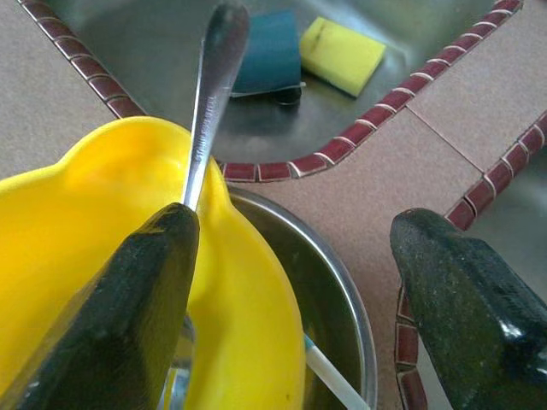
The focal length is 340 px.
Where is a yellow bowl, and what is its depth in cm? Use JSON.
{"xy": [69, 211], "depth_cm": 11.4}
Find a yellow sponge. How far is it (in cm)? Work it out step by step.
Location: (338, 55)
Endpoints: (303, 34), (372, 72)
Size in pixels = √((372 - 303)² + (72 - 34)²) = 79 px
Real size ≈ 9.7 cm
Depth = focal length · real size / size in pixels = 340 · 9.7 / 79 = 41.7 cm
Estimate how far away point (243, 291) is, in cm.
12.1
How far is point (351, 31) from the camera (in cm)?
42.2
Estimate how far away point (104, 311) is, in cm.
5.6
